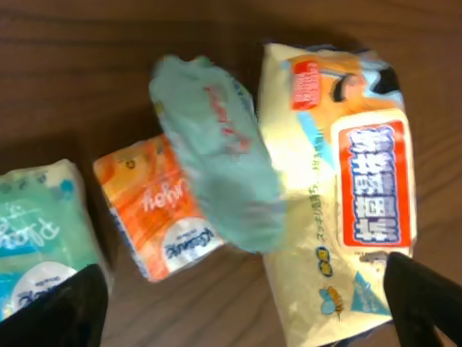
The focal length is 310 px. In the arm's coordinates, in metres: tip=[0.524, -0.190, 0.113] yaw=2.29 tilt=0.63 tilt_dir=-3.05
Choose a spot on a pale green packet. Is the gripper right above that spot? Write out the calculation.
Pale green packet: pixel (21, 213)
Where the gripper would land: (176, 244)
Offset right in the picture ≈ -0.073 m
Offset up in the picture ≈ 0.018 m
Picture right, in the arm's axes = (cos(yaw), sin(yaw)) = (cos(2.29), sin(2.29)) = (-0.659, 0.752)
Picture up, in the arm's axes = (-sin(yaw), cos(yaw)) = (-0.752, -0.659)
Move = offset right × picture right + offset up × picture up = -0.073 × (-0.659, 0.752) + 0.018 × (-0.752, -0.659) = (0.035, -0.067) m
Target = tip + move = (0.524, -0.190) + (0.035, -0.067) = (0.559, -0.257) m
Length of the move = √(0.035² + (-0.067)²) = 0.076 m
Lined up (within 0.02 m)? 0.076 ≥ 0.02, so no
